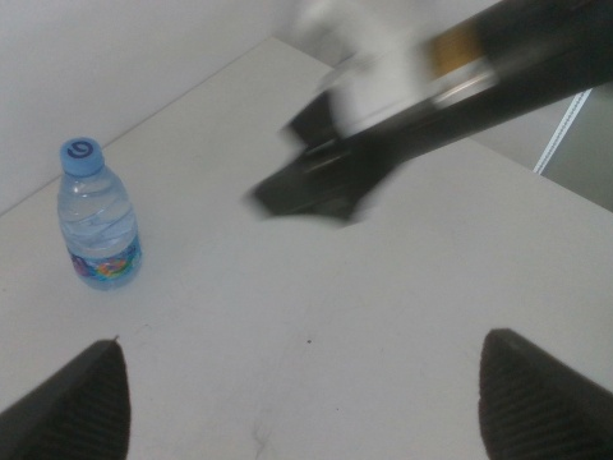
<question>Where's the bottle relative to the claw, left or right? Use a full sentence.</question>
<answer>To bring the tool in line with the bottle, nudge it left.</answer>
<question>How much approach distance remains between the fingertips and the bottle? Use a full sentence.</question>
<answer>The approach depth from the fingertips to the bottle is about 36.0 cm.</answer>
